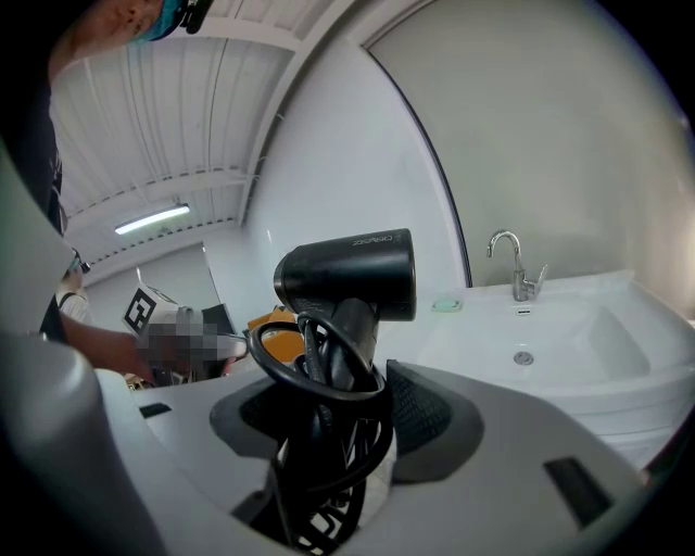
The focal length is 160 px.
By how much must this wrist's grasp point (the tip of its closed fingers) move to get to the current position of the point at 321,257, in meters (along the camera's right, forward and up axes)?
(-0.013, 0.016, 0.068)

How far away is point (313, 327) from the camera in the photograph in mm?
99

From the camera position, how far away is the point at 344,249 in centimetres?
12.0

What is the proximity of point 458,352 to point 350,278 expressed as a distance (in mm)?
509

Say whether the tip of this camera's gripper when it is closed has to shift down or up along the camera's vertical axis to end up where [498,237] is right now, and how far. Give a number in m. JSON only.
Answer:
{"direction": "up", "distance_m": 0.177}

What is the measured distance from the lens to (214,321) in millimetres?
2019

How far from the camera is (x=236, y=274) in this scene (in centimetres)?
291.9

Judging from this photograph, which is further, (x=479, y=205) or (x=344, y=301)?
(x=479, y=205)

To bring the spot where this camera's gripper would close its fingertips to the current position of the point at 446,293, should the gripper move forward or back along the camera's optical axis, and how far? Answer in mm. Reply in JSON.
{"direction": "forward", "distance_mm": 574}

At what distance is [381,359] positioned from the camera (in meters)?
0.47

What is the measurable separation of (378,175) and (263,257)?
258.6 centimetres

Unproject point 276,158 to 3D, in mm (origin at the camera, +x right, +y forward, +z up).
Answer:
(-774, 1449, 1279)

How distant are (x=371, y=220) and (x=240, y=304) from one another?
3.17 meters

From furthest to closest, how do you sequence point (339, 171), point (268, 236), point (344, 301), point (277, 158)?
point (268, 236) > point (277, 158) > point (339, 171) > point (344, 301)

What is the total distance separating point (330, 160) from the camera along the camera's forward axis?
95.1cm

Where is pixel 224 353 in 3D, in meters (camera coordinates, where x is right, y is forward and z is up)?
(-0.160, 0.170, -0.098)

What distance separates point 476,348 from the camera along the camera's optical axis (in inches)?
16.21

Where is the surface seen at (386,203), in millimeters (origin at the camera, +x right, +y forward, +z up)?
(192, 786, 376)

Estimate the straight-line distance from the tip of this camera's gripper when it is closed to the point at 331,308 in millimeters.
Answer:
33

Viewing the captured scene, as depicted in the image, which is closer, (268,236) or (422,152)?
(422,152)

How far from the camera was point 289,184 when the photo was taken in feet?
4.59

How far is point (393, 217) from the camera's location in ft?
2.57

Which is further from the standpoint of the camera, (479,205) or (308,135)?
(308,135)

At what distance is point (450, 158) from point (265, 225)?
90.98 inches

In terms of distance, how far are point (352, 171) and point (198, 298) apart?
11.721 feet

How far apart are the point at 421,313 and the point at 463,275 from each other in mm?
285

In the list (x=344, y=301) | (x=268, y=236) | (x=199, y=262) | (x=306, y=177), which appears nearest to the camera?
(x=344, y=301)
